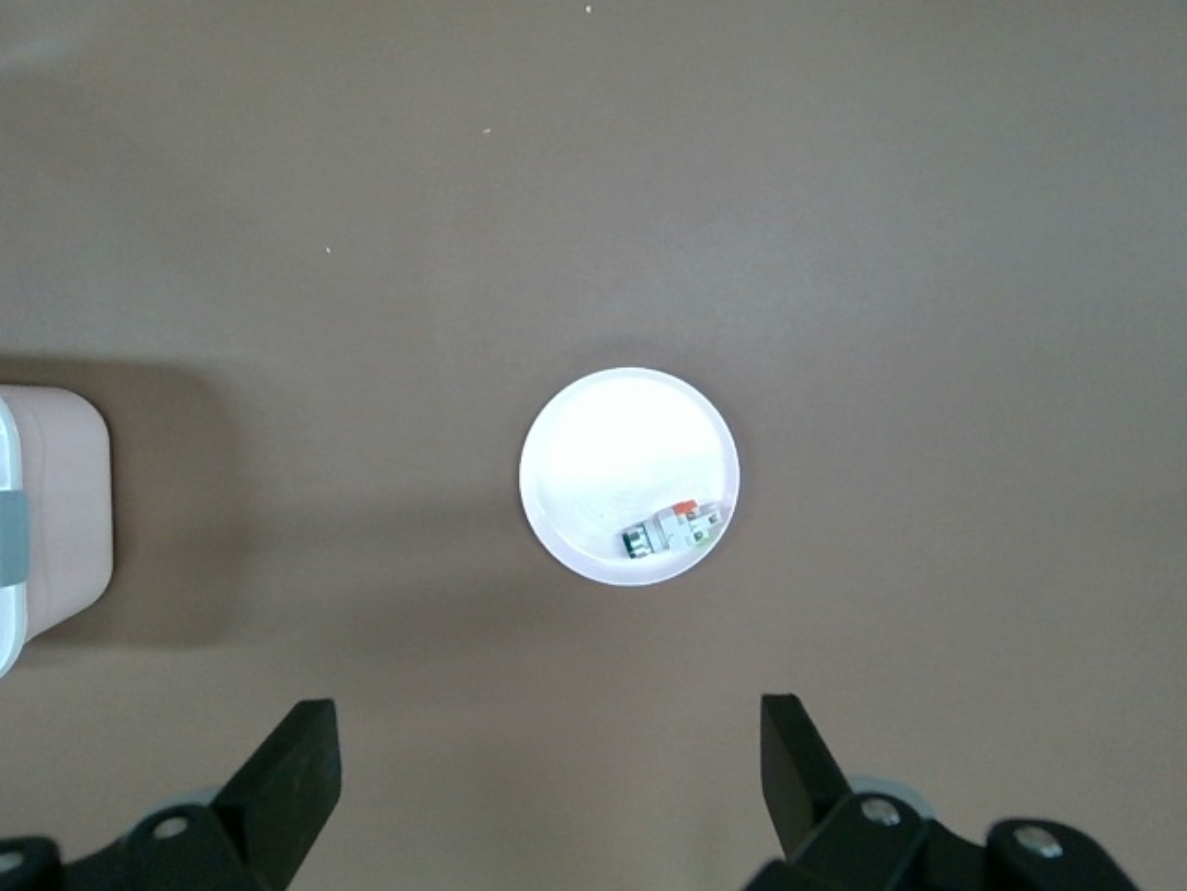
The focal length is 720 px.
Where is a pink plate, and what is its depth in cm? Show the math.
Position in the image: (603, 466)
Opposite edges: (520, 477), (739, 477)
Apparent size = 739 - 520 = 219 px
True size ~ 18.6 cm
Depth = focal length * true size / apparent size = 720 * 18.6 / 219 = 61.2 cm
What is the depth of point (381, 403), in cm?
62.2
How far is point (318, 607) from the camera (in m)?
0.640
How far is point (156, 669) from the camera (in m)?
0.649
